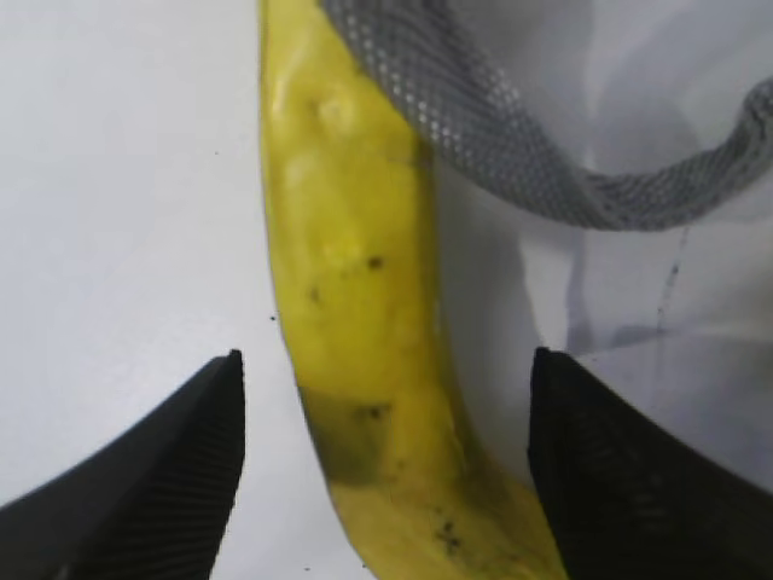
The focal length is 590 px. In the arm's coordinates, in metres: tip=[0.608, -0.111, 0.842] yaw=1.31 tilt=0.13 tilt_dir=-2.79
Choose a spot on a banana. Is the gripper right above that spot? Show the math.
Banana: pixel (428, 510)
Going straight down, the gripper lands at: (383, 392)
Offset right in the image ~ 0.010 m
Offset up in the image ~ -0.017 m
Image right, in the arm's axes = (cos(yaw), sin(yaw)) = (cos(1.31), sin(1.31)) = (0.258, 0.966)
Image up, in the arm's axes = (-sin(yaw), cos(yaw)) = (-0.966, 0.258)
Move = offset right * image right + offset up * image up = 0.010 * (0.258, 0.966) + (-0.017) * (-0.966, 0.258) = (0.019, 0.005) m
Target = tip + move = (0.608, -0.111) + (0.019, 0.005) = (0.627, -0.106) m
Length of the move = sqrt(0.019**2 + 0.005**2) = 0.01965 m
Lined up (within 0.02 m)? 0.01965 < 0.02, so yes
